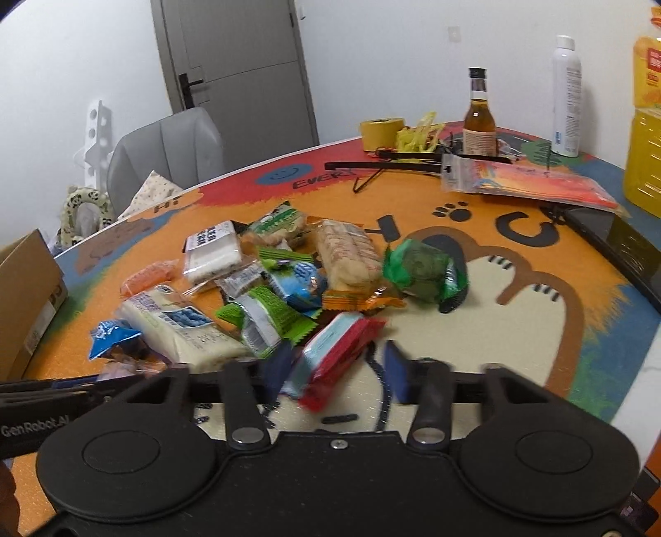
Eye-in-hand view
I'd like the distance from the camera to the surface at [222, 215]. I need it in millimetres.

385 millimetres

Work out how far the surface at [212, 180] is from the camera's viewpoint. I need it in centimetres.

54.9 centimetres

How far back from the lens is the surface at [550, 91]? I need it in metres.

0.483 metres

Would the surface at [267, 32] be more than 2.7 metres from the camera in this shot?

no

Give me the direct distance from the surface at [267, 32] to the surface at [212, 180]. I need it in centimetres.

163.1 centimetres

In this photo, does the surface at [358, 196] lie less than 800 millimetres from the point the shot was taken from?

yes

